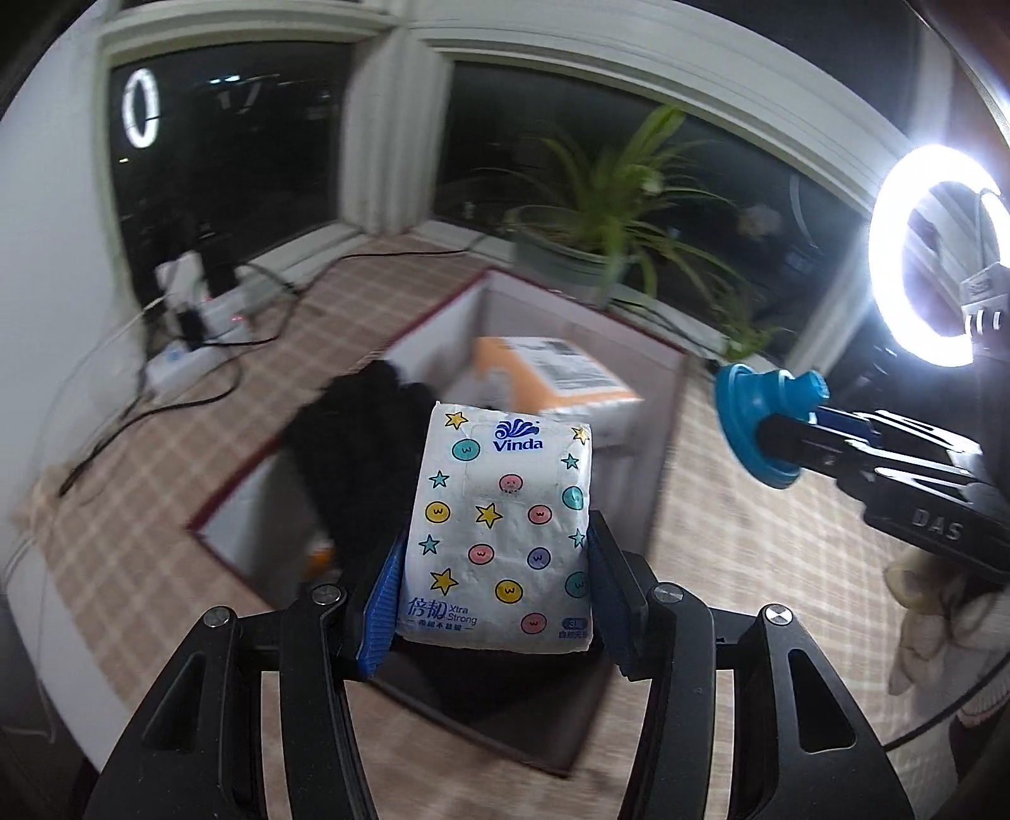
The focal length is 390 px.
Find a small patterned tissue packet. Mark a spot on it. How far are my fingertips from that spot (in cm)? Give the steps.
Where the fingertips would meet: at (497, 520), depth ≈ 13.1 cm
Small patterned tissue packet: at (496, 568), depth ≈ 9.1 cm
Ahead = object depth − fingertip depth = 9.1 − 13.1 = -4.0 cm
Right of the fingertips ≈ 0.0 cm
Down from the fingertips ≈ 0.2 cm
Total distance = √(ahead² + right² + down²) = √((-4.0)² + 0.0² + 0.2²) = 4.0 cm
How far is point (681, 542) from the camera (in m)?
0.278
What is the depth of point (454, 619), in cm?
8.4
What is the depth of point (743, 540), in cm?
28.6
